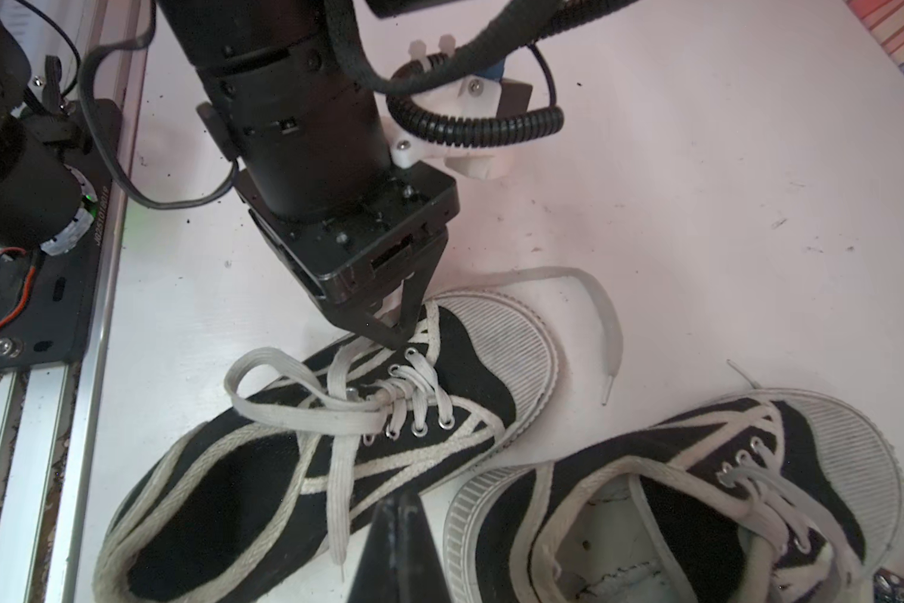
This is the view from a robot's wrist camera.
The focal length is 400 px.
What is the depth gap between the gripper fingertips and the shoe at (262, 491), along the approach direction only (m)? 0.061
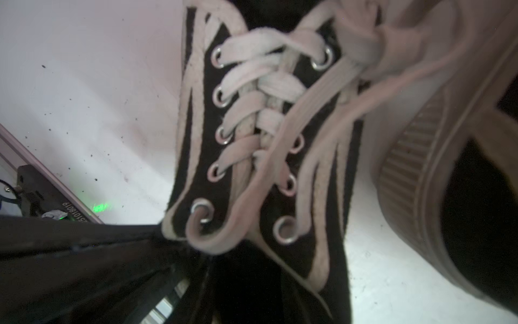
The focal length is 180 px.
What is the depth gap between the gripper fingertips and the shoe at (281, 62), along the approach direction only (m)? 0.015
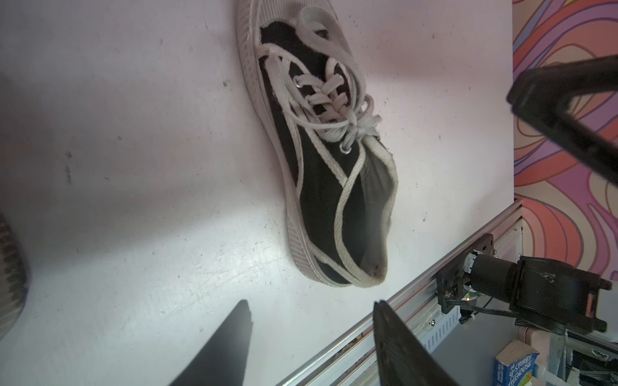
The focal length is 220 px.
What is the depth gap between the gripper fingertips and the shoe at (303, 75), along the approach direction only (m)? 0.117
